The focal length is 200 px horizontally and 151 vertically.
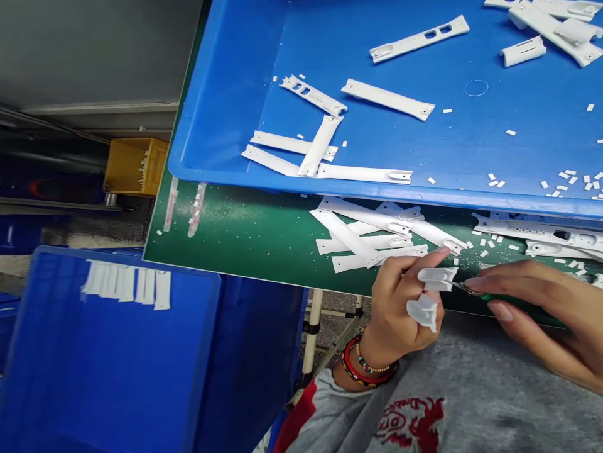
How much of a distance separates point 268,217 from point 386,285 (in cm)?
19.7

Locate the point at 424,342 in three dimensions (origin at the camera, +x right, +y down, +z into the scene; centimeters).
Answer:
(8.8, 11.6, 13.4)

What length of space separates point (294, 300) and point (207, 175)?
0.489 metres

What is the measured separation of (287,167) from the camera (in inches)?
10.32

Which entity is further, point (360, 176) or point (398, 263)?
point (360, 176)

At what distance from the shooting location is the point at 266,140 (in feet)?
0.915

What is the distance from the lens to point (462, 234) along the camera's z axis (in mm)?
173

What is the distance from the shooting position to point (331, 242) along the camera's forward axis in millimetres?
239

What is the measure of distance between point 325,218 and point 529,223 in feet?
0.681

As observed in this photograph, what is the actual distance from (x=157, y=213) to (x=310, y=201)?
248mm

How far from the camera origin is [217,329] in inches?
14.62

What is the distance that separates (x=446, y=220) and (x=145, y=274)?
597mm

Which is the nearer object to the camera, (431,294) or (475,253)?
(431,294)

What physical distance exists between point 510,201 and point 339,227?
0.164 metres

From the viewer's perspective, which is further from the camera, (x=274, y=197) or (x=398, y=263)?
(x=274, y=197)

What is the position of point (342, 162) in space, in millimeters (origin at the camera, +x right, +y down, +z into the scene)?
(46, -100, 239)

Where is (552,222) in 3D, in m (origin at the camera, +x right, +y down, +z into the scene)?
(0.219, -0.005, 0.123)

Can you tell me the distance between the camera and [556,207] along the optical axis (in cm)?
8.6

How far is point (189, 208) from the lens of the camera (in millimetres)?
365

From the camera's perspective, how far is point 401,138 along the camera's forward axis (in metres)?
0.207

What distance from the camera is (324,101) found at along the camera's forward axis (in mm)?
250
